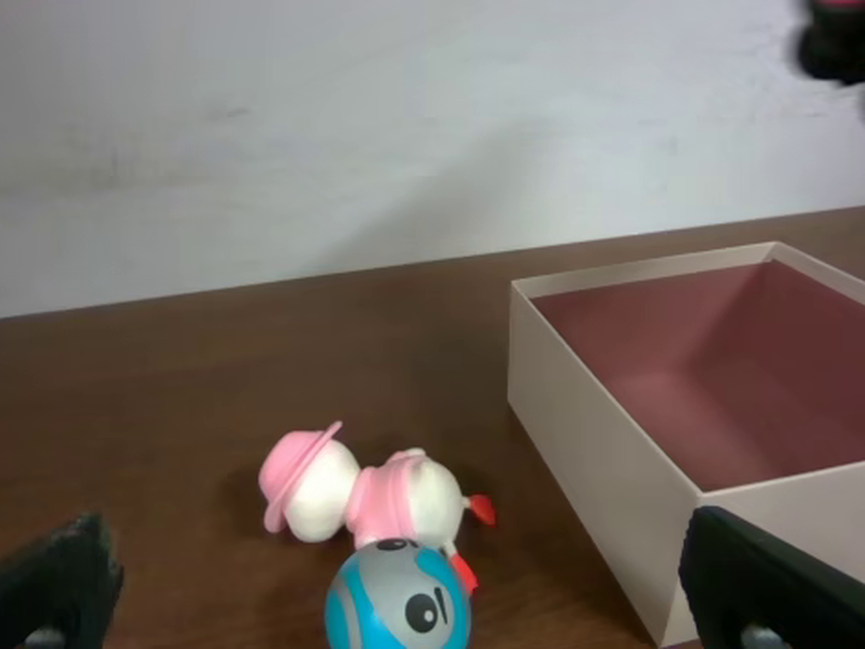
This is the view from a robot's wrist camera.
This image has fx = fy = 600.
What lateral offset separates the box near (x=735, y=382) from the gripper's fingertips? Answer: Right 23.0 centimeters.
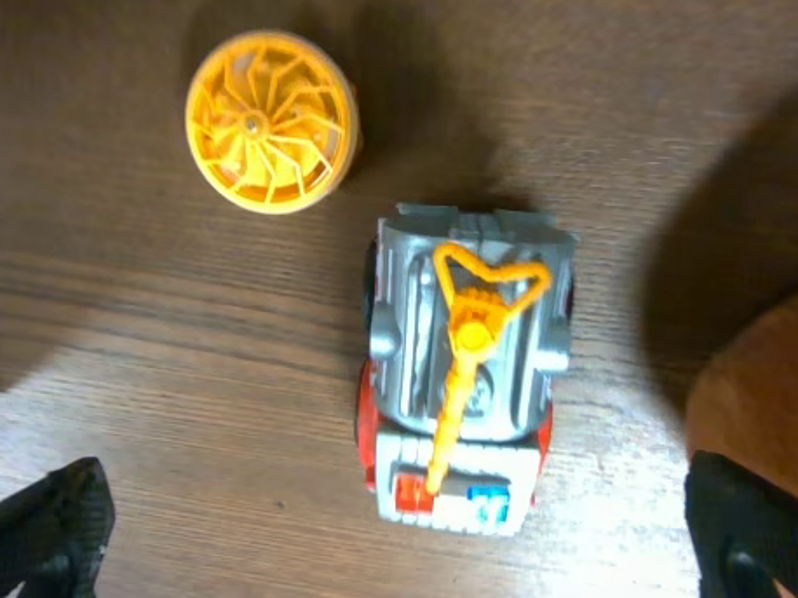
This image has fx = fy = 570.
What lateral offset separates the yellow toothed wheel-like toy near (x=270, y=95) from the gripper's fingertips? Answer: Left 3.3 centimeters.
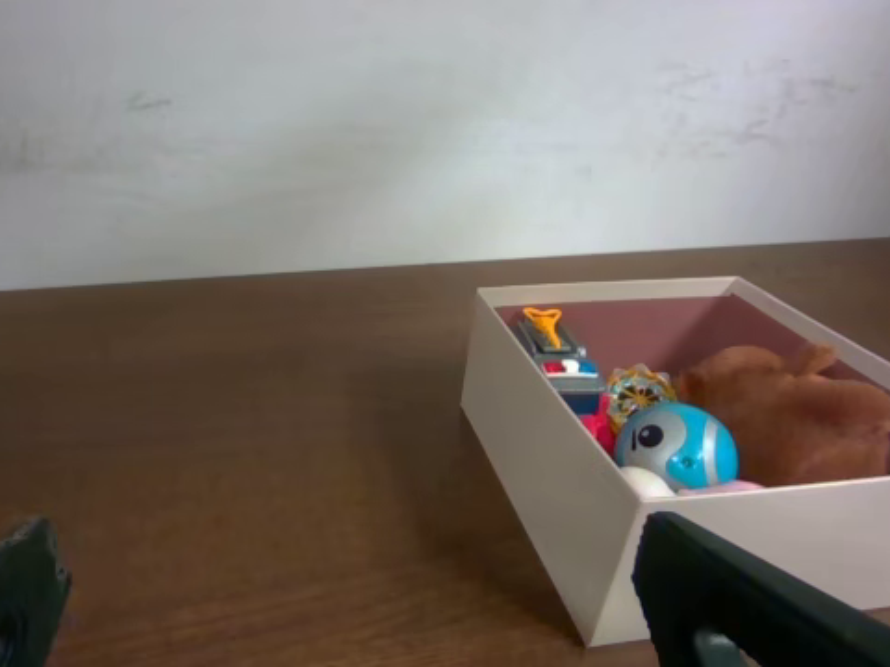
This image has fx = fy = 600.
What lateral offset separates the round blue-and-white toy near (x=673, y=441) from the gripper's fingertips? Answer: Right 15.7 centimeters.
